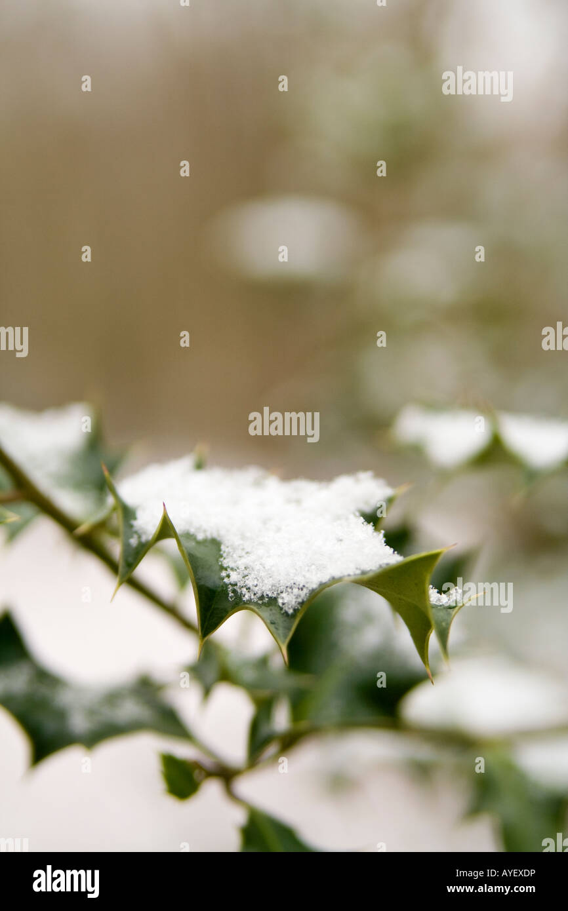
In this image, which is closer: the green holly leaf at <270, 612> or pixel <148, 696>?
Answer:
the green holly leaf at <270, 612>
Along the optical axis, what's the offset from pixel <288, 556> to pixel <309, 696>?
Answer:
5.2 cm
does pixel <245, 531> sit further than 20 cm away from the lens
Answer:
no
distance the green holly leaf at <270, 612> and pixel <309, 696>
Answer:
6.3 cm
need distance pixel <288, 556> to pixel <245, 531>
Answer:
1.1 cm
